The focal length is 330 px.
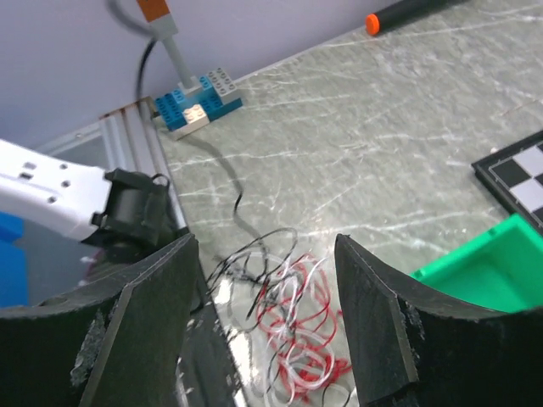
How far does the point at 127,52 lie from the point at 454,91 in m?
0.516

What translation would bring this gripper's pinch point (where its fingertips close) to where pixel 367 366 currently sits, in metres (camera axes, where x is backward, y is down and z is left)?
(0.054, 0.029, -0.031)

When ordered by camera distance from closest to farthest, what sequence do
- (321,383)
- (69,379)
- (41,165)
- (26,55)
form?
(69,379) < (41,165) < (321,383) < (26,55)

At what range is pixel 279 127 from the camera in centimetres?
53.1

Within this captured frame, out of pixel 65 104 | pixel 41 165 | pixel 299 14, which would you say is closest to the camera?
pixel 41 165

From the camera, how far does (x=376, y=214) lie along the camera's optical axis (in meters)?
0.441

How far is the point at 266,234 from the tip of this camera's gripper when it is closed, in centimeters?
30.2

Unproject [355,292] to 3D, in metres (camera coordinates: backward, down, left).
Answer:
(-0.111, 0.030, -0.026)

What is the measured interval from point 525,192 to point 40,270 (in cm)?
64.8

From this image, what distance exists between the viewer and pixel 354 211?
44.8 centimetres

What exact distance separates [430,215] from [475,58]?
0.304 metres

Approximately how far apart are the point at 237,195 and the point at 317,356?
9.38 inches

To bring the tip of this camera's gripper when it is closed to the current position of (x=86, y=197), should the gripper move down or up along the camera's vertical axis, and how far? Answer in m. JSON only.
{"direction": "up", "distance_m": 0.023}

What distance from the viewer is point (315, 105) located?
1.780 ft

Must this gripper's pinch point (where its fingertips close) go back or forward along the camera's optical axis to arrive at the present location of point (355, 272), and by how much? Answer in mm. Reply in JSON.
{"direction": "back", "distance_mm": 39}

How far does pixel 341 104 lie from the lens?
536 mm

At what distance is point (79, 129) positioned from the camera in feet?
1.936

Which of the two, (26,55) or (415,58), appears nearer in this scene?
(26,55)

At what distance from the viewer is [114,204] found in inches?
12.96

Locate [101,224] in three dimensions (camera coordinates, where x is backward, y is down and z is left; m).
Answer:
(-0.308, 0.021, 0.164)

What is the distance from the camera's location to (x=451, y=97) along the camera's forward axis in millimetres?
512

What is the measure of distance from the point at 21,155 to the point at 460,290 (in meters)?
0.463

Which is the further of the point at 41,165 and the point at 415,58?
the point at 415,58

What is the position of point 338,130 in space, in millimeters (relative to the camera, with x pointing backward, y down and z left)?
(-513, -111, -92)

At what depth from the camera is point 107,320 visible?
71mm

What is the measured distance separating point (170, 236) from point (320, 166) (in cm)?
23.0
